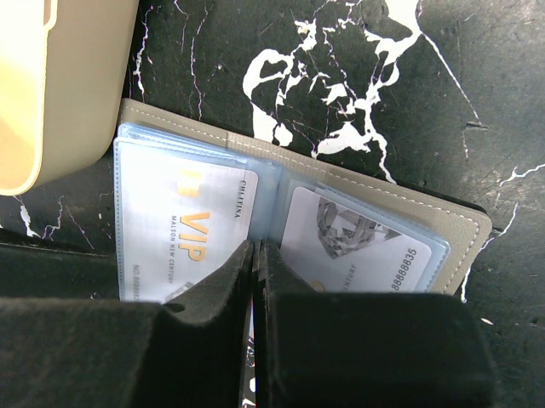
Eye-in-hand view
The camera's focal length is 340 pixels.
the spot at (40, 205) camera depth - 207 millimetres.
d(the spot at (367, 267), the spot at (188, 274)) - 82 millimetres.
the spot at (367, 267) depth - 123 millimetres.
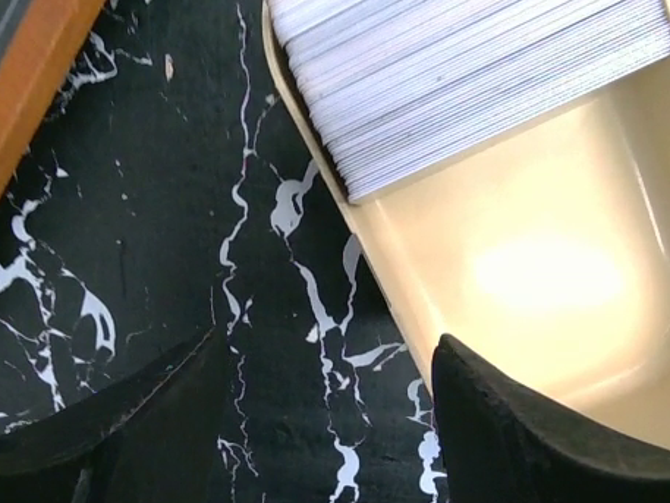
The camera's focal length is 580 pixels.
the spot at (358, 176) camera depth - 145 millimetres.
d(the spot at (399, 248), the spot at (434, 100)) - 73 millimetres.
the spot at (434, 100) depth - 140 millimetres.
